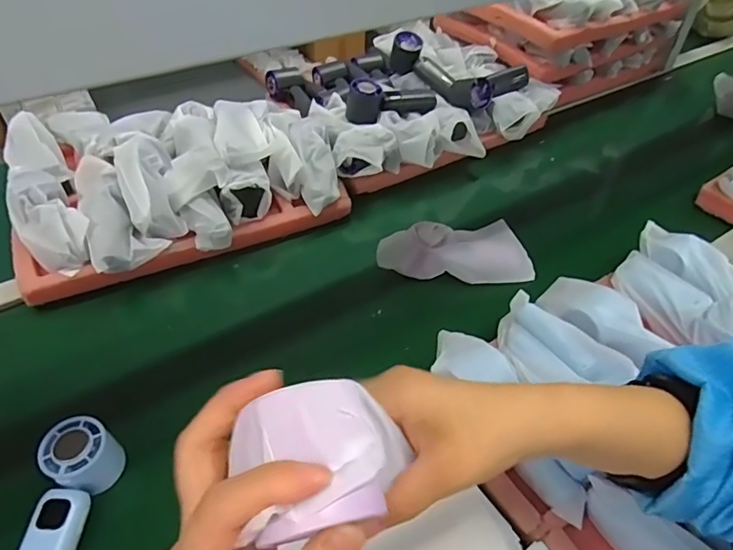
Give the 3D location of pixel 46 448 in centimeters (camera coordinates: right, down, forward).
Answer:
(-27.6, 15.0, 44.4)

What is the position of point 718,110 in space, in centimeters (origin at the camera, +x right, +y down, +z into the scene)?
(70.3, -32.8, 99.8)

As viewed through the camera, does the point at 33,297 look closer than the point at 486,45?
Yes

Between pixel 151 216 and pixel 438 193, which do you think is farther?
pixel 438 193

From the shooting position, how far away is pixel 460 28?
1.073 meters

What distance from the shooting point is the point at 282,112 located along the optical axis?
0.817 metres

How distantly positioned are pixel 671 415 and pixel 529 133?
69.9 cm

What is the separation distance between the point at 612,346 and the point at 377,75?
697mm

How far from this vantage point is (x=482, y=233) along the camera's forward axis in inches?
27.13

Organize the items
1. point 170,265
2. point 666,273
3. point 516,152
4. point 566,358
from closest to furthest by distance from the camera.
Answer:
point 566,358, point 666,273, point 170,265, point 516,152

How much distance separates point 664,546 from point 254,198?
1.916ft

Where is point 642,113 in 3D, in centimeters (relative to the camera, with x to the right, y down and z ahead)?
(65.8, -38.5, 119.7)

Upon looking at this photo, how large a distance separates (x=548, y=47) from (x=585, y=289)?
0.554 metres

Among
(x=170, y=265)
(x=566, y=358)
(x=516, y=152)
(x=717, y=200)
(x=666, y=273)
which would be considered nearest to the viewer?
(x=566, y=358)

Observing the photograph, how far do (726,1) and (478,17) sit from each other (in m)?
0.705

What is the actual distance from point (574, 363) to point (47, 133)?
2.685 ft

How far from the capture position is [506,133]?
34.68 inches

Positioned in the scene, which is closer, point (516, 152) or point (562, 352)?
point (562, 352)

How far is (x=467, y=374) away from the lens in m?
0.482

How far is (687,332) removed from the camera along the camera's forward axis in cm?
54.1

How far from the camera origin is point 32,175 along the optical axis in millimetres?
678

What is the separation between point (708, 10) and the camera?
126.8 centimetres

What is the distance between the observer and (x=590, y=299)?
55.5cm
